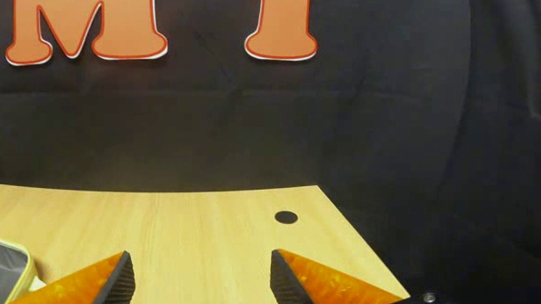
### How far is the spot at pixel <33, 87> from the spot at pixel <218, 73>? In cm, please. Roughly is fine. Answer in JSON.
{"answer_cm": 42}

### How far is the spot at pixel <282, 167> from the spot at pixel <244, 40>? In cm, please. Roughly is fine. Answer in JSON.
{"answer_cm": 38}

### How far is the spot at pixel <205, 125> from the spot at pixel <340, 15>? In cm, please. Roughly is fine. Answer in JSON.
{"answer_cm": 43}

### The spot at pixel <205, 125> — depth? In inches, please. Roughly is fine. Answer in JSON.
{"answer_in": 26}

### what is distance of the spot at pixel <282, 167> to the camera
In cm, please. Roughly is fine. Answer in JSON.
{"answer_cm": 78}

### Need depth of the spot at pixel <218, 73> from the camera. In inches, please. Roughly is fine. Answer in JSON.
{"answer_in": 23}

